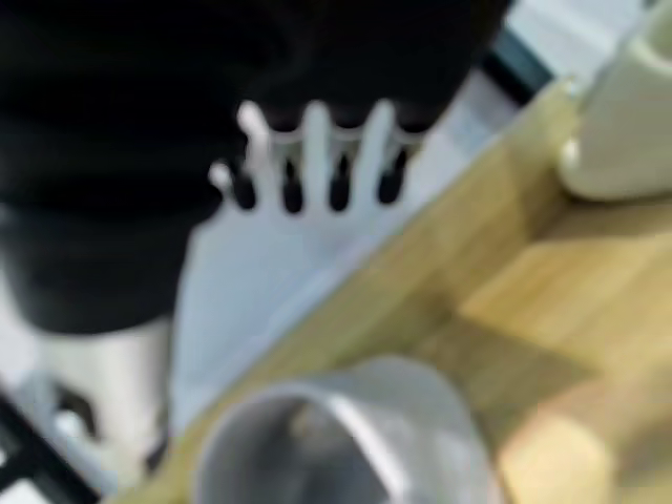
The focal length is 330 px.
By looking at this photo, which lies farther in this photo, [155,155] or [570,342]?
[570,342]

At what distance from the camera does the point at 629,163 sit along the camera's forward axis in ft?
0.644

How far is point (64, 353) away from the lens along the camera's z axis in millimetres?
110

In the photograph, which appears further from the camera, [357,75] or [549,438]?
[549,438]

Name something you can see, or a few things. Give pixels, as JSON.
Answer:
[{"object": "grey slipper", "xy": [336, 442]}]

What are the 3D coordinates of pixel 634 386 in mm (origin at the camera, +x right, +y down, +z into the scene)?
(114, 43, 119)

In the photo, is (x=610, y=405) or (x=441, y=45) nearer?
(x=441, y=45)

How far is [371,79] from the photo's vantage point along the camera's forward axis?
7.3 centimetres

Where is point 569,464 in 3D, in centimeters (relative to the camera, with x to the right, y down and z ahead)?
(8.5, 6.7, 11.3)

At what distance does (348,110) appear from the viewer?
0.278 feet

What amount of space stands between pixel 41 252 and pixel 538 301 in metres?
0.221

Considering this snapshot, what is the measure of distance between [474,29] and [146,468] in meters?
0.190

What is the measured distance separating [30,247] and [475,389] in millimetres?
188

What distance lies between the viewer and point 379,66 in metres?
0.070

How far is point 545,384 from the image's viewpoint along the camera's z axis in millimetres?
154

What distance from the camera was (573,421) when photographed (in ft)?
0.400

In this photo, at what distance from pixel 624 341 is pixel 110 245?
19.6 centimetres

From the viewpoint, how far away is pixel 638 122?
182 millimetres
